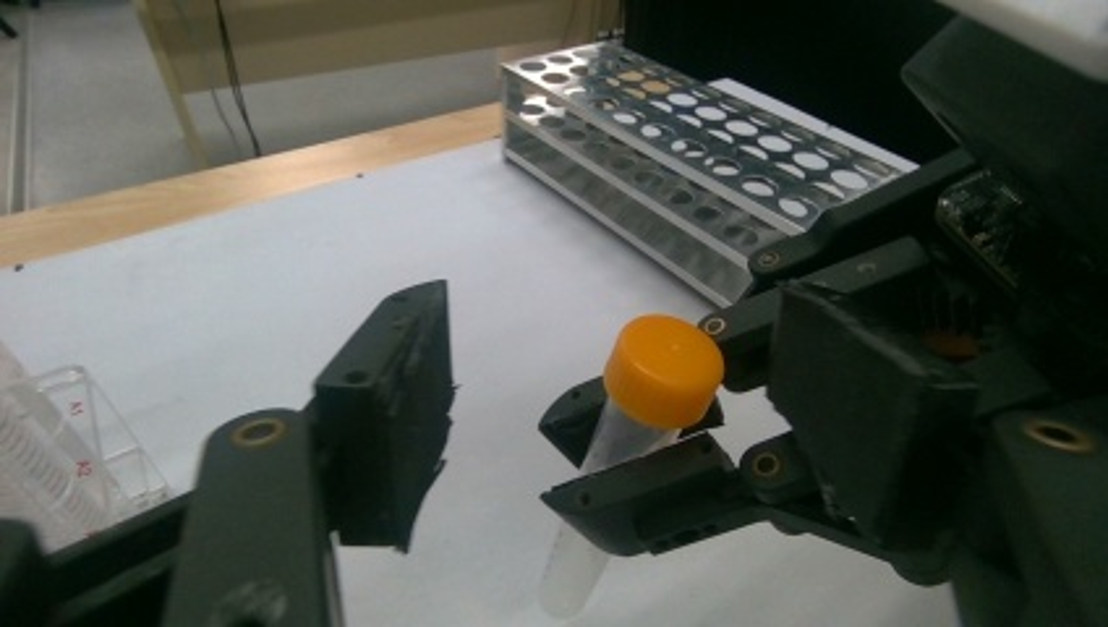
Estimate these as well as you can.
the orange cap @ (662,372) span across:
20 mm
the orange cap @ (662,372) distance from lens:
104 mm
